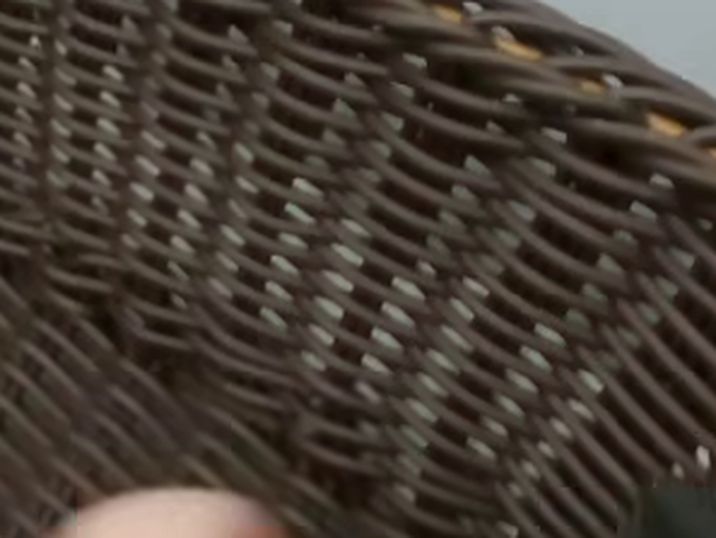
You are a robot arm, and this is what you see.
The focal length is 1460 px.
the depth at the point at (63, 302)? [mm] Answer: 296 millimetres
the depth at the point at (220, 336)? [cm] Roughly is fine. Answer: 28 centimetres
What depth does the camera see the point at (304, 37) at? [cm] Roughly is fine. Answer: 23 centimetres
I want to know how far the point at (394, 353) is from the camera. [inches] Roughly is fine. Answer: 10 inches
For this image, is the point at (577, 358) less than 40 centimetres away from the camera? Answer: Yes
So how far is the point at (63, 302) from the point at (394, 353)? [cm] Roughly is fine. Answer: 7 centimetres
